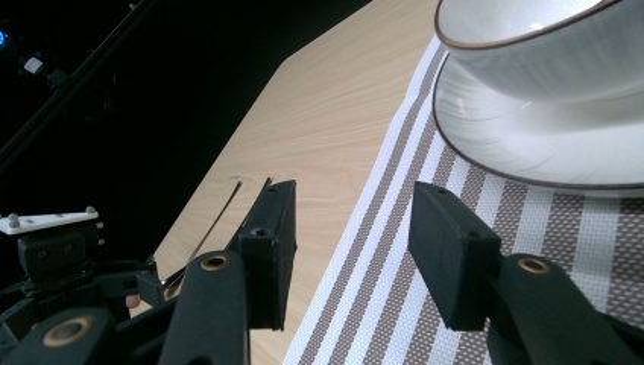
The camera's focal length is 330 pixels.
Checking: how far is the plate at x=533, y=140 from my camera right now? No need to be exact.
Approximately 0.15 m.
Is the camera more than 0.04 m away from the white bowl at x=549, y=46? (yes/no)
yes
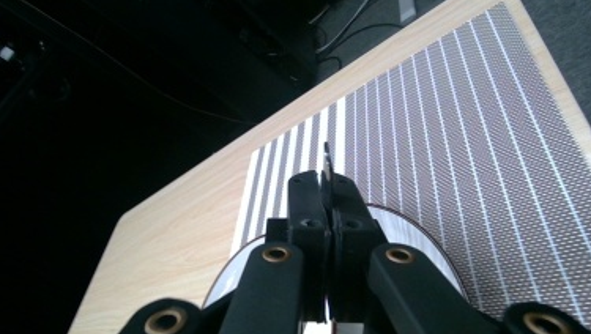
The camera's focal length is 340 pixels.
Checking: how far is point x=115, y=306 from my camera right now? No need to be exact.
Approximately 0.52 m.
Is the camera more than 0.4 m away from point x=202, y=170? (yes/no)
yes
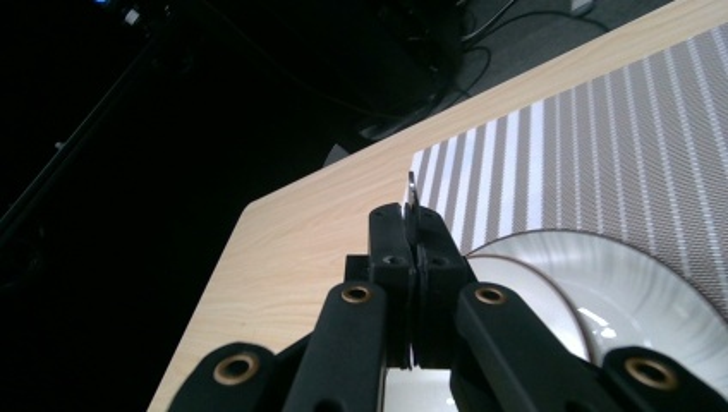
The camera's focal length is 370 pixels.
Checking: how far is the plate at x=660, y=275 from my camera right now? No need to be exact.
Approximately 0.18 m.
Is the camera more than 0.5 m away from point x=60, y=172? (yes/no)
yes
